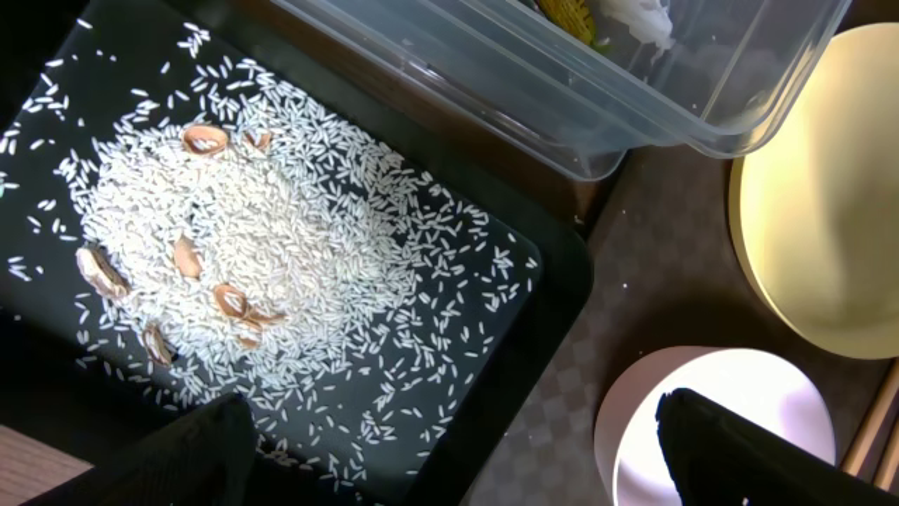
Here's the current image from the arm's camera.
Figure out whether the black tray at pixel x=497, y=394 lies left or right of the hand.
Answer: Right
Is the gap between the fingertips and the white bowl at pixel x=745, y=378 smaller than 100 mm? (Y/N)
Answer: N
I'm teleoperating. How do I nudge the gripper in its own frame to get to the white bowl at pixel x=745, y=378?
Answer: 146 mm to the right / 82 mm down / 105 mm forward
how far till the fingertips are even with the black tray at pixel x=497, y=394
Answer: 109 mm
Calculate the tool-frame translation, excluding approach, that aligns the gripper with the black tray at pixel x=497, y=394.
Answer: 24 mm to the right / 96 mm down
